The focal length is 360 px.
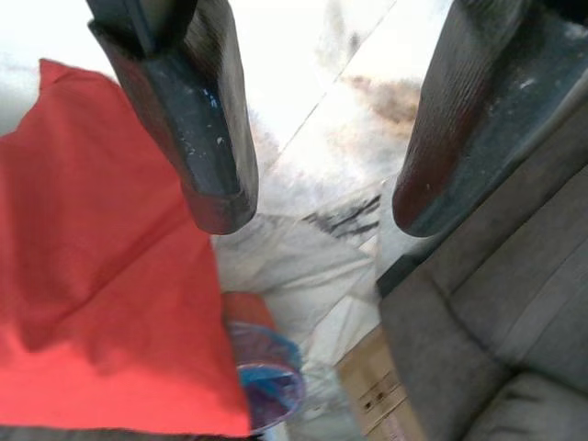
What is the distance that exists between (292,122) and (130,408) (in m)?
0.58

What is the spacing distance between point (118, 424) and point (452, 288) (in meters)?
0.74

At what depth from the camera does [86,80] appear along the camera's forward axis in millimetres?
594

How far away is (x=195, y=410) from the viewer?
364 millimetres

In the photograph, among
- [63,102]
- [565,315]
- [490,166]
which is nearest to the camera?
[490,166]

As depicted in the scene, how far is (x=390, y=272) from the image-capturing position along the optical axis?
40.00 inches

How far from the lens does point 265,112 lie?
0.72 metres

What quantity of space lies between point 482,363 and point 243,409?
0.57 meters

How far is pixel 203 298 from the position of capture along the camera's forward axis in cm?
44.0

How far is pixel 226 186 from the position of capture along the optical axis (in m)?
0.07

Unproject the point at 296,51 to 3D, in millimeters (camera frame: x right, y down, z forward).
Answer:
(1, -323, 674)

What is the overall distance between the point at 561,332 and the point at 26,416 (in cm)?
79.6

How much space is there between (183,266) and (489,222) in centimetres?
71.6

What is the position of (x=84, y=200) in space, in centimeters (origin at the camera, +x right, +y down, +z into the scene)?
(-23.9, -2.7, 40.8)

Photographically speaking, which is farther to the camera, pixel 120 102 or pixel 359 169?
pixel 359 169

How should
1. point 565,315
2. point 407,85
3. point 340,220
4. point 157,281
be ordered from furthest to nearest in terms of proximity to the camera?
point 340,220 → point 407,85 → point 565,315 → point 157,281

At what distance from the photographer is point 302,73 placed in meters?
0.70

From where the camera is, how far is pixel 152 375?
337mm

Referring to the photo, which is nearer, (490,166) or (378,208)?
(490,166)

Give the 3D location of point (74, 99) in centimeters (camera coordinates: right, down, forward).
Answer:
(-33.5, -19.0, 54.4)

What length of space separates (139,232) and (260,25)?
437mm

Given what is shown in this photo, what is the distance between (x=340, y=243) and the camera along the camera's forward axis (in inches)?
37.11
